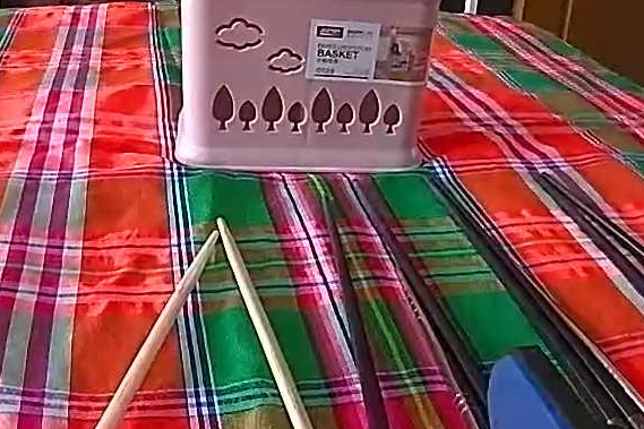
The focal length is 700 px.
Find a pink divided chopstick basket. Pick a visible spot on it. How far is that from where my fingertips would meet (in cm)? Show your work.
Where the fingertips would meet: at (223, 338), depth ≈ 13.1 cm
Pink divided chopstick basket: at (305, 11), depth ≈ 36.5 cm
Forward = object depth - fingertip depth = 36.5 - 13.1 = 23.4 cm
Right of the fingertips ≈ 4.3 cm
Down from the fingertips ≈ -11.2 cm
Total distance = √(forward² + right² + down²) = √(23.4² + 4.3² + (-11.2)²) = 26.3 cm
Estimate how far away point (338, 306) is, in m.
0.288
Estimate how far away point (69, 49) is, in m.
0.594
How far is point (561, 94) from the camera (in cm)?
53.1
